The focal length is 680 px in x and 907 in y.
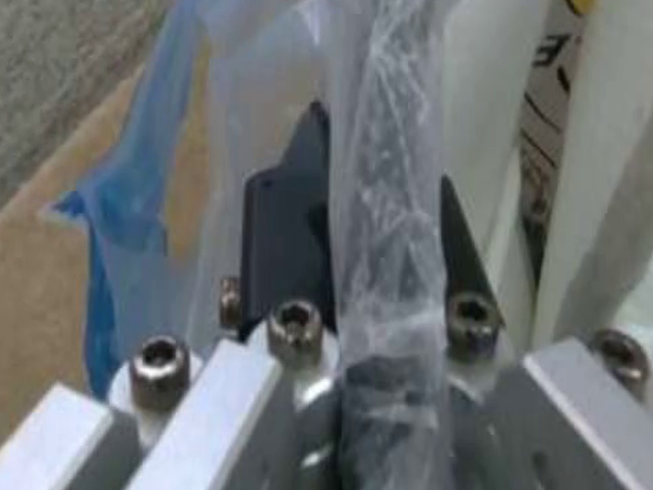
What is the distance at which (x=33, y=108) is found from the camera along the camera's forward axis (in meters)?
0.528

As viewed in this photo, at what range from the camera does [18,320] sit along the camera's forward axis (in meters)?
0.456

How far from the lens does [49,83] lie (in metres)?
0.536

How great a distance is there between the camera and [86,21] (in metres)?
0.558

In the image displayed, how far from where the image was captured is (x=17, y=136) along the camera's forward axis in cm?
52.0

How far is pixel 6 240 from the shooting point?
0.474 m

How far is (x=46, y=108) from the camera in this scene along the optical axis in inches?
20.79

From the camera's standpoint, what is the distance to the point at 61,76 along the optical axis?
538 millimetres
